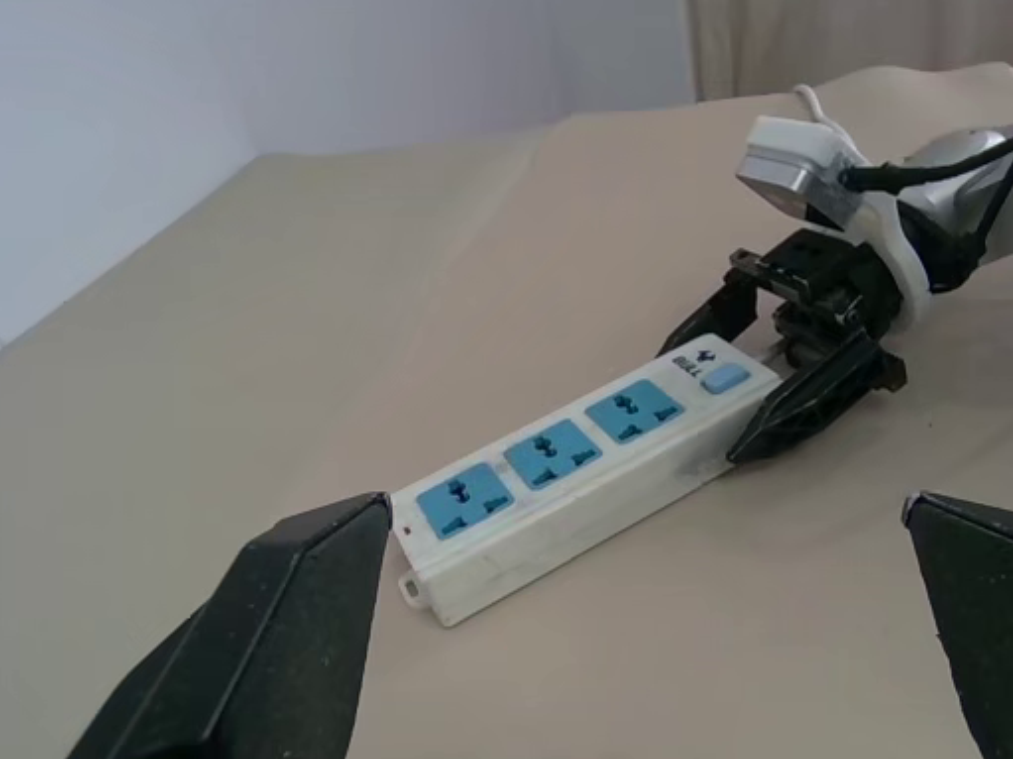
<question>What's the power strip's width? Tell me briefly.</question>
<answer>The power strip has a width of 0.06 m.</answer>
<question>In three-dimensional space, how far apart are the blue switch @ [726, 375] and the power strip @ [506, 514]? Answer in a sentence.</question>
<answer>The blue switch @ [726, 375] and the power strip @ [506, 514] sit about 0.11 m from each other.</answer>
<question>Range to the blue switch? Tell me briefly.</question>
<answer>The depth at the blue switch is 0.34 m.</answer>
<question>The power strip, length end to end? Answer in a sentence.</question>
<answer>The object referred to as the power strip is roughly 0.17 m long.</answer>
